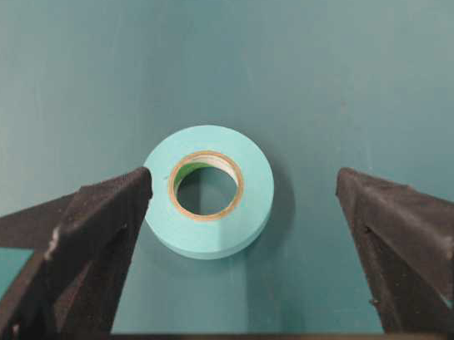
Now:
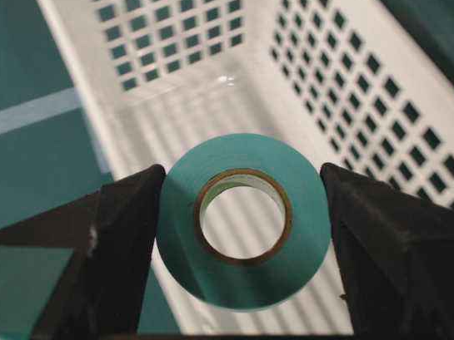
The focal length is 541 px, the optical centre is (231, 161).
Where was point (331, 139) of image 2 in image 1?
out of view
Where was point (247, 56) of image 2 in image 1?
out of view
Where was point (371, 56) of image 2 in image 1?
out of view
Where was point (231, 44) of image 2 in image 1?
out of view
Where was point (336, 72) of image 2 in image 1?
out of view
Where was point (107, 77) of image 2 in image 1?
out of view
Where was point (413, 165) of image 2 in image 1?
out of view
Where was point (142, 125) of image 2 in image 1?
out of view
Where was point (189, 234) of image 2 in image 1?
moved
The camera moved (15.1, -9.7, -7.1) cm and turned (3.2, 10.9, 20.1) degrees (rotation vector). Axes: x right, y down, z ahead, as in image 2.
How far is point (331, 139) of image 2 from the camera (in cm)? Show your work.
Match in image 1: out of view, so can't triangulate
Depth ≈ 33.2 cm
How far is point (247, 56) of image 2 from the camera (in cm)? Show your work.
Match in image 1: out of view, so can't triangulate
Depth ≈ 38.1 cm
